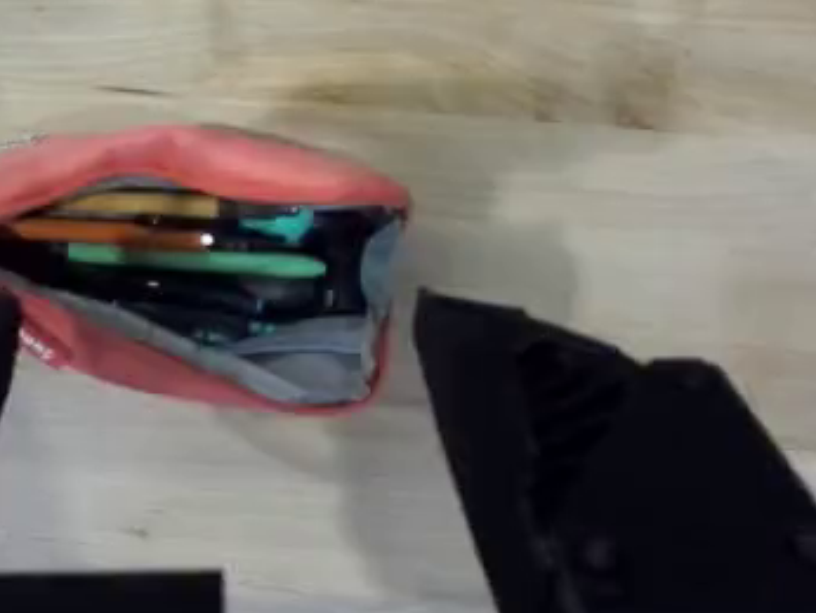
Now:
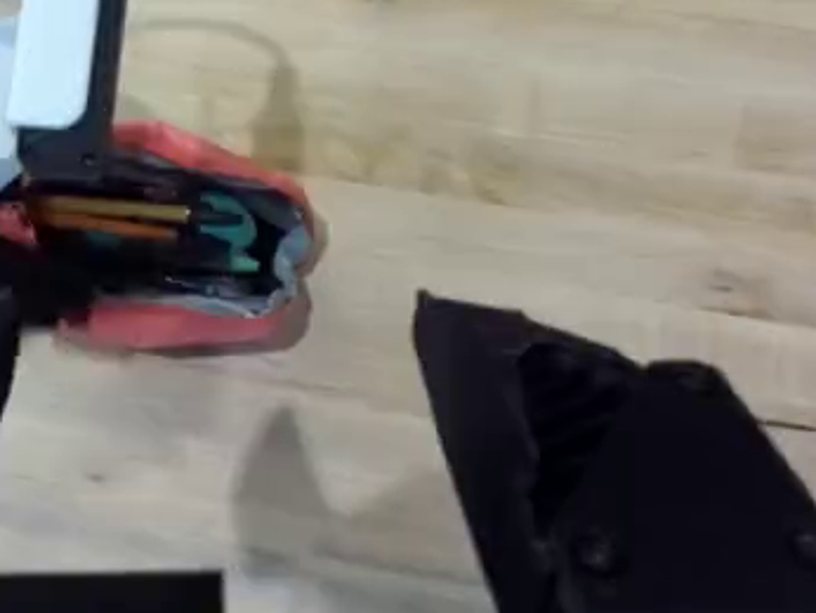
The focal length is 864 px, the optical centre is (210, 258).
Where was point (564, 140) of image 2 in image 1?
[736, 24]
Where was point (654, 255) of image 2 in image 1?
out of view
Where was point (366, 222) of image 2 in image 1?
[459, 171]
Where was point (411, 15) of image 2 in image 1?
out of view
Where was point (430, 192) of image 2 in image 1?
[546, 119]
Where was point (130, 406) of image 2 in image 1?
[167, 444]
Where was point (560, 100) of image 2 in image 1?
out of view
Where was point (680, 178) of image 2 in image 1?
out of view
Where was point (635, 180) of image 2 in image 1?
out of view
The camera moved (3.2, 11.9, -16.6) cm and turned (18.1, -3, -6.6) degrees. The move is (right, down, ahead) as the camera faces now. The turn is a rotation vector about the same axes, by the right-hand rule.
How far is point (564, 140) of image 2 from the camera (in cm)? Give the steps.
In image 1: (736, 24)
Lens distortion: small
Corrected for the turn = (736, 24) rotated by (-18.1, 3, 6.6) degrees = (795, 364)
Shift in x = 795 - 564 = 231 px
Pixels from centre = 795 - 210 = 585 px
Depth = (focal length * move right - pixels from centre * move ahead) / shift = (864 * 3.2 - 585 * (-16.6)) / 231 = (2764.8 - (-9711)) / 231 = 12475.8 / 231 = 54.0 cm
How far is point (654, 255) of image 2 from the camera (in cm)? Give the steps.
In image 1: out of view, so can't triangulate
Depth by eye ~ 51.2 cm
